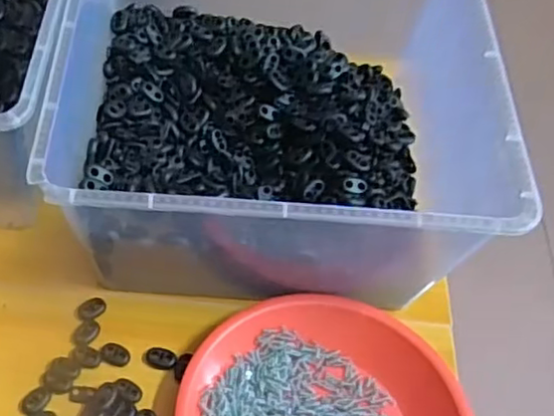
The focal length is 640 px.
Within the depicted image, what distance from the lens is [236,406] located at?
1.390ft

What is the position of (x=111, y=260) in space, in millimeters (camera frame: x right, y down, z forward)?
(-128, 40, 481)

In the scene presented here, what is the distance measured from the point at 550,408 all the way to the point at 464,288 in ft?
0.810

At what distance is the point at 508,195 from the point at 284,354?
0.179 metres

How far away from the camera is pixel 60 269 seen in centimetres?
48.2

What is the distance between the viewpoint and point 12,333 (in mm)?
444

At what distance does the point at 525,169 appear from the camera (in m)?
0.416

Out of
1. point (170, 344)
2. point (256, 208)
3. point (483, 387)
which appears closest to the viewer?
point (256, 208)

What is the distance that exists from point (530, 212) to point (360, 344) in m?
0.149

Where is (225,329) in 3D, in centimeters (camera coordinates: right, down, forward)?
(-3.8, 8.8, 45.2)

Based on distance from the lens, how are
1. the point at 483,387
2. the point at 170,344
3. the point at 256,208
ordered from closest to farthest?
the point at 256,208
the point at 170,344
the point at 483,387

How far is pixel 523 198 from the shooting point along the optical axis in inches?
15.92

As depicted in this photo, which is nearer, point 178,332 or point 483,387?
point 178,332

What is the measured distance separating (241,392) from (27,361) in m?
0.156

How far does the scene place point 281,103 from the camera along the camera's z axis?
555mm

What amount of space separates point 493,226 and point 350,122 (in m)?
0.186

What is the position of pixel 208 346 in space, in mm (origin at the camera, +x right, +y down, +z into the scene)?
(-49, 98, 440)

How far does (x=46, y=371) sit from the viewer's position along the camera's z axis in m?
0.428

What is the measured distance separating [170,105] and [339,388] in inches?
10.55

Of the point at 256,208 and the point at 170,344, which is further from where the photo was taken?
the point at 170,344

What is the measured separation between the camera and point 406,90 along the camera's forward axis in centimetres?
61.3

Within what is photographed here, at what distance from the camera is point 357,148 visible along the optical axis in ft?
1.720
